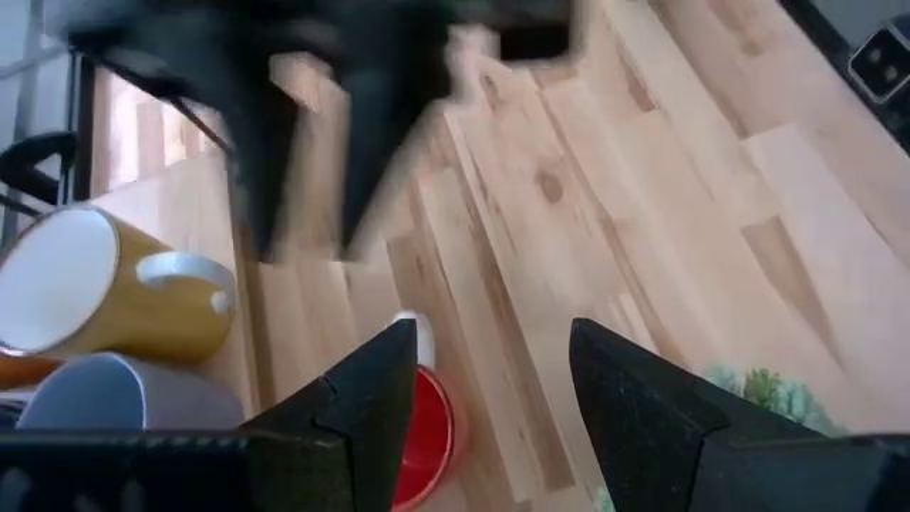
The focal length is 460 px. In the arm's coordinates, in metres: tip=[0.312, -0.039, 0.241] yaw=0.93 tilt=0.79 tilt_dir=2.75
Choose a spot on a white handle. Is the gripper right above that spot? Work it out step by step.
White handle: pixel (165, 265)
Spot straight below the gripper: (560, 420)
Error right in the picture: about -0.211 m
Error up in the picture: about 0.079 m
Picture right, in the arm's axes = (cos(yaw), sin(yaw)) = (cos(0.93), sin(0.93)) = (0.598, 0.802)
Picture up, in the arm's axes = (-sin(yaw), cos(yaw)) = (-0.802, 0.598)
Move = error right * picture right + error up * picture up = -0.211 * (0.598, 0.802) + 0.079 * (-0.802, 0.598) = (-0.190, -0.122) m
Goal = tip + move = (0.312, -0.039) + (-0.190, -0.122) = (0.122, -0.161) m
Length of the move = sqrt((-0.190)^2 + (-0.122)^2) = 0.226 m
Lined up (within 0.02 m)? 0.226 >= 0.02, so no
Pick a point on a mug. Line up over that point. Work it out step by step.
Mug: pixel (103, 292)
Spot straight below the gripper: (560, 420)
Error right in the picture: about -0.235 m
Error up in the picture: about 0.061 m
Picture right, in the arm's axes = (cos(yaw), sin(yaw)) = (cos(0.93), sin(0.93)) = (0.598, 0.802)
Picture up, in the arm's axes = (-sin(yaw), cos(yaw)) = (-0.802, 0.598)
Move = error right * picture right + error up * picture up = -0.235 * (0.598, 0.802) + 0.061 * (-0.802, 0.598) = (-0.189, -0.152) m
Goal = tip + move = (0.312, -0.039) + (-0.189, -0.152) = (0.123, -0.191) m
Length of the move = sqrt((-0.189)^2 + (-0.152)^2) = 0.243 m
Lined up already (within 0.02 m)? 0.243 >= 0.02, so no
